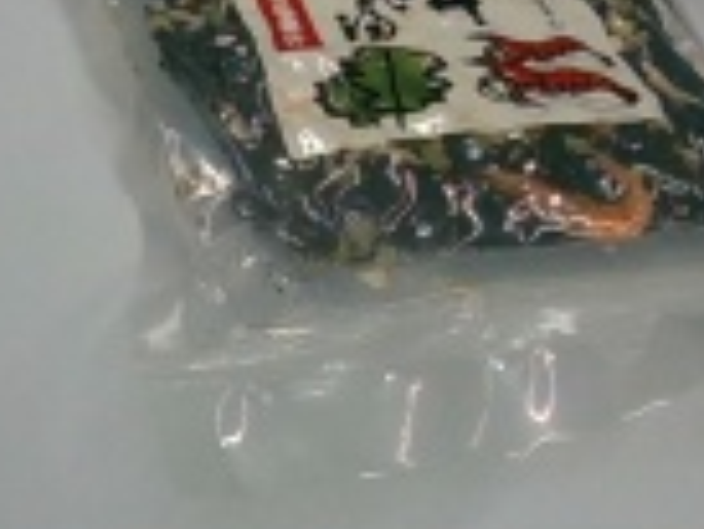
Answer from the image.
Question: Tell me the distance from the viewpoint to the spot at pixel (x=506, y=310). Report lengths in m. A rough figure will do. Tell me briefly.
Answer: Somewhere near 0.25 meters.

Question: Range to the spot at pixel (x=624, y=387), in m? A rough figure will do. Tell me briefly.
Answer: Somewhere near 0.24 meters.

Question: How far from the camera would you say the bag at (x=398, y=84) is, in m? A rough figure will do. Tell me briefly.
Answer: Close to 0.27 meters.

